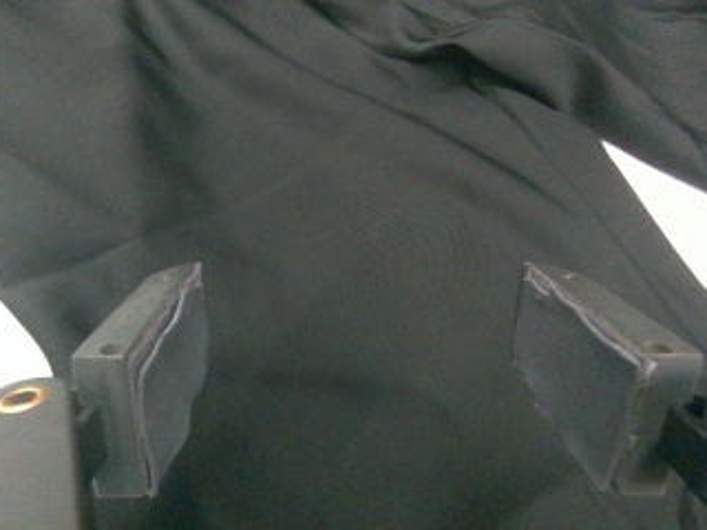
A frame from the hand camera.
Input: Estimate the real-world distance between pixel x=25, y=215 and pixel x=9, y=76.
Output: It's about 6.1 cm.
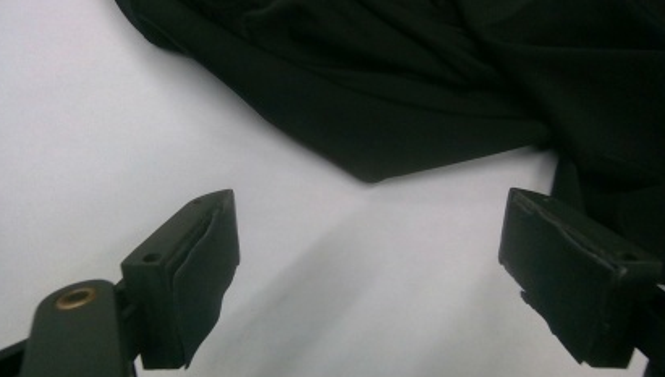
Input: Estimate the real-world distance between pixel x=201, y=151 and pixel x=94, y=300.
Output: It's about 11.7 cm.
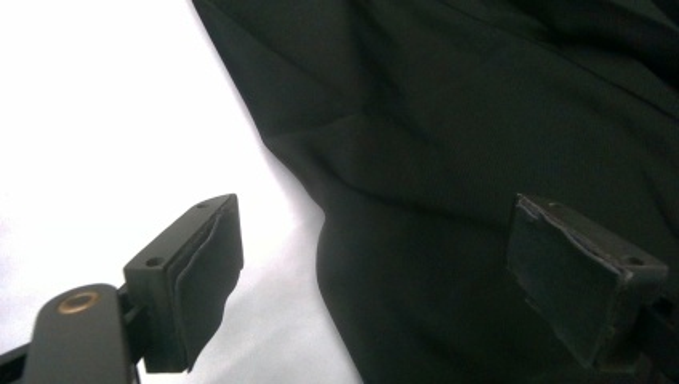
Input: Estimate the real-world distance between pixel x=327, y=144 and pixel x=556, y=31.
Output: It's about 13.7 cm.
